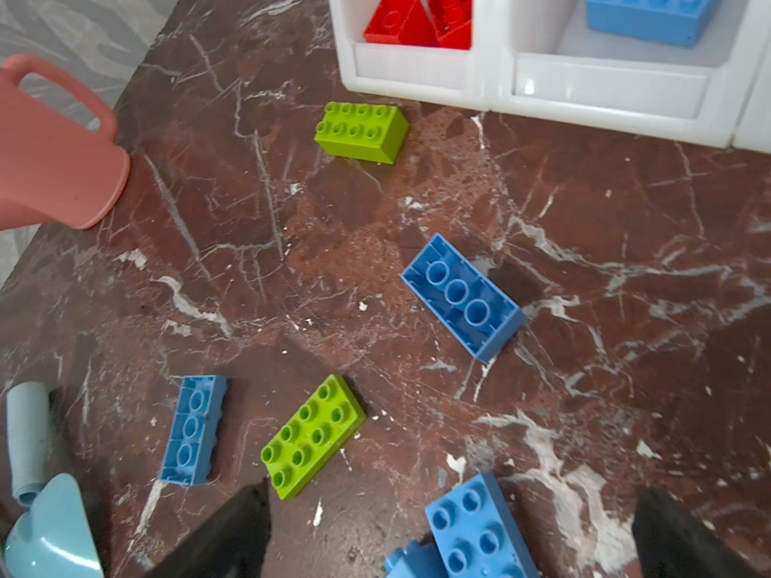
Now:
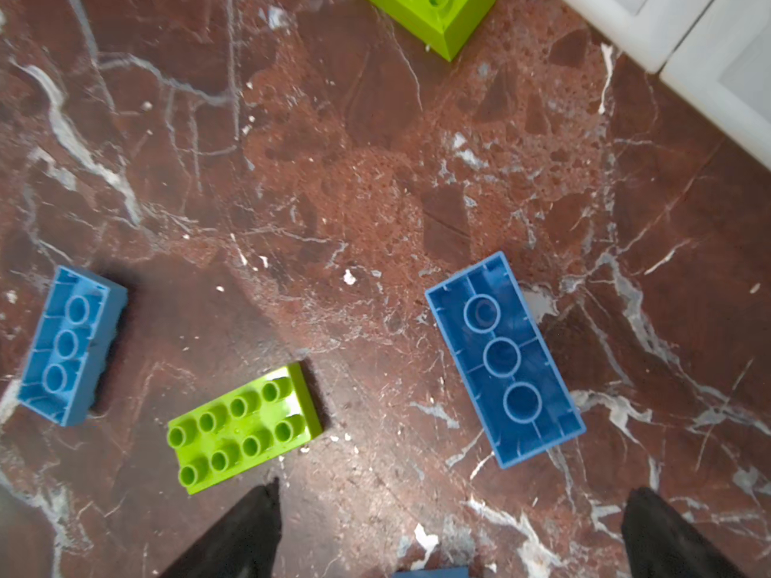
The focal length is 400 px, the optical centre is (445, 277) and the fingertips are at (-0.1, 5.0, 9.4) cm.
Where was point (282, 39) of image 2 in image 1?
[300, 197]
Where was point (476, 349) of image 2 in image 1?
[440, 295]
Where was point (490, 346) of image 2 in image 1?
[448, 288]
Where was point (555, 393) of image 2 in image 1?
[495, 296]
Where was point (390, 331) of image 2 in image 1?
[395, 326]
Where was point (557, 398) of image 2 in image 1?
[497, 300]
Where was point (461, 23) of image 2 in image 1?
[389, 139]
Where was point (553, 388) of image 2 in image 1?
[492, 294]
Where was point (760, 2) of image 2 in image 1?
[503, 53]
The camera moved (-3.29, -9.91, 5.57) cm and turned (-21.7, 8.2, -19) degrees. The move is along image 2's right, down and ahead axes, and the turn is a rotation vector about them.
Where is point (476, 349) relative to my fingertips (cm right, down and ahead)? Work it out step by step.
In image 1: (440, 295)
Lens distortion: small
Without the rotation = (440, 295) rotated by (21.7, -8.2, 19) degrees = (401, 127)
Parallax in y = 127 - 349 = -222 px
Pixels from centre = 127 - 277 = -150 px
Depth = (focal length * move down - pixels from centre * move ahead) / parallax = (400 * (-9.91) - (-150) * 5.57) / (-222) = (-3964 - (-835.5)) / (-222) = -3128.5 / (-222) = 14.1 cm
Right of the camera = (x - centre x) * depth / focal length = (476 - 445) * 14.1 / 400 = 1.1 cm
Down from the camera = (y - centre y) * depth / focal length = (349 - 277) * 14.1 / 400 = 2.5 cm
From the fingertips = (right, down, depth) - fingertips = (1.1, 2.5, 14.1) - (-0.1, 5.0, 9.4) = (1.2, -2.5, 4.7) cm
Between the fingers? no
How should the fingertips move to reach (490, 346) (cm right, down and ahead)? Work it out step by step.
In image 1: (448, 288)
Lens distortion: small
Without the rotation = (448, 288) rotated by (21.7, -8.2, 19) degrees = (412, 123)
Parallax in y = 123 - 346 = -223 px
Pixels from centre = 123 - 277 = -154 px
Depth = (focal length * move down - pixels from centre * move ahead) / parallax = (400 * (-9.91) - (-154) * 5.57) / (-223) = (-3964 - (-857.78)) / (-223) = -3106.22 / (-223) = 13.9 cm
Right of the camera = (x - centre x) * depth / focal length = (490 - 445) * 13.9 / 400 = 1.6 cm
Down from the camera = (y - centre y) * depth / focal length = (346 - 277) * 13.9 / 400 = 2.4 cm
From the fingertips = (right, down, depth) - fingertips = (1.6, 2.4, 13.9) - (-0.1, 5.0, 9.4) = (1.7, -2.6, 4.5) cm
Between the fingers? no
